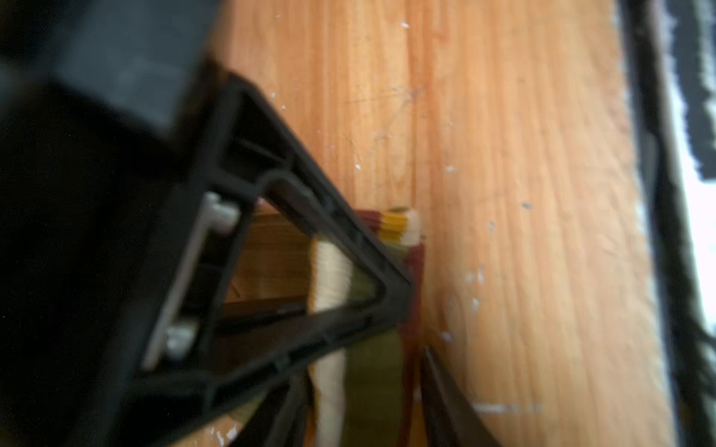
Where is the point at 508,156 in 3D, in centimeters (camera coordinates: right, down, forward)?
(5.2, -2.0, 9.1)

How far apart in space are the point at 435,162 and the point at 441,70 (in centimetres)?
3.7

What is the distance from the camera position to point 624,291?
7.2 cm

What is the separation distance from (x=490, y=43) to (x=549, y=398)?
11.8 cm

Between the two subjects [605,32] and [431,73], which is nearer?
[605,32]

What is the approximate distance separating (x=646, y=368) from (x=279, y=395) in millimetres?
100

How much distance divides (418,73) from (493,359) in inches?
4.34

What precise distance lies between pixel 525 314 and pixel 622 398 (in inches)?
1.12

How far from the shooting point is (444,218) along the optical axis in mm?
100

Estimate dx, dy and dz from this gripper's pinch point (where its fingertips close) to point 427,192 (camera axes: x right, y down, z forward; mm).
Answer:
(28, -60, 10)

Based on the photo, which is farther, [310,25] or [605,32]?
[310,25]

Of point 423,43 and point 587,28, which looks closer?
point 587,28

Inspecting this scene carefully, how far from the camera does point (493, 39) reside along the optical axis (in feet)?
0.32

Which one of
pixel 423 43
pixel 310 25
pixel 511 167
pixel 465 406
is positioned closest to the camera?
pixel 465 406

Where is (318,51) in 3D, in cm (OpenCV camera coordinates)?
(-2.6, -9.0, 14.7)

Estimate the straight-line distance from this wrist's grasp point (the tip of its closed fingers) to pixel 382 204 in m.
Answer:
0.06

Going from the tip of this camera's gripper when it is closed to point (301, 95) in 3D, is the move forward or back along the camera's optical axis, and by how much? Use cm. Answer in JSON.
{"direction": "forward", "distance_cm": 5.7}

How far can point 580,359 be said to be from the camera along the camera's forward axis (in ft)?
0.25

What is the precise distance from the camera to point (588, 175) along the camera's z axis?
0.258 feet

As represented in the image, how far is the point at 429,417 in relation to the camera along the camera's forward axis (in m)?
0.08

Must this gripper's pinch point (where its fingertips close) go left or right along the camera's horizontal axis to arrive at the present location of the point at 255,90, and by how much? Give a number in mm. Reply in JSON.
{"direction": "left", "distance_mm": 19}

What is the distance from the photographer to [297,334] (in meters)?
0.06

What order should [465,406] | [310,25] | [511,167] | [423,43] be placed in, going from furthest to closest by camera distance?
[310,25]
[423,43]
[511,167]
[465,406]

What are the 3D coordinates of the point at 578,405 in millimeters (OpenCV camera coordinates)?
(64, 53, 74)

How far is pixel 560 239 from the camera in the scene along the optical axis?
0.264 feet

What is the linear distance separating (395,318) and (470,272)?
0.03 metres

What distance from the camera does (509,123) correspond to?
3.60 inches
